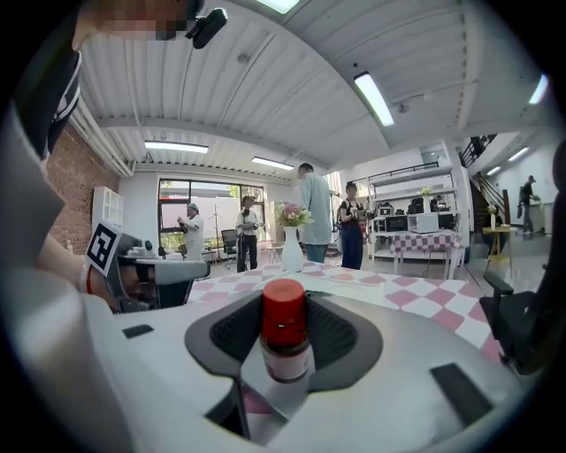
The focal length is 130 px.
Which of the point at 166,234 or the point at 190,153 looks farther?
the point at 166,234

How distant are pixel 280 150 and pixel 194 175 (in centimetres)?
279.6

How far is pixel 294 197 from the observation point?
17.868ft

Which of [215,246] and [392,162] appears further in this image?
[392,162]

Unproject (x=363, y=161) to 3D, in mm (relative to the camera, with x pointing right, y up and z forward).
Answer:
(2327, 1773, 3310)

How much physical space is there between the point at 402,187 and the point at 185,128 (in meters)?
8.457

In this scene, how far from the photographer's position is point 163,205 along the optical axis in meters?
3.137

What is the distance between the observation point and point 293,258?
57.5cm

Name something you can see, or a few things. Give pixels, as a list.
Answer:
- small bottle [286, 343]

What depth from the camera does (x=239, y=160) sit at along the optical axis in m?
3.521

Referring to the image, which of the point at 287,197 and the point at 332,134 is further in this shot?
the point at 287,197

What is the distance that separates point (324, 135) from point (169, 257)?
504.5cm

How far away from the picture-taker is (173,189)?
3301 mm

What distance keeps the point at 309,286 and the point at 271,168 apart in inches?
177.03

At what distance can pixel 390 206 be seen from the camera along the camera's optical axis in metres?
2.603

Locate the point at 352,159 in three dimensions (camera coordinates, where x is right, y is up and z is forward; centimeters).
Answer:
(206.6, 188.9, 351.1)

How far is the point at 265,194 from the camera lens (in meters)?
4.818

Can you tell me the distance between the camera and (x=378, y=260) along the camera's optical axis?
109.07 inches
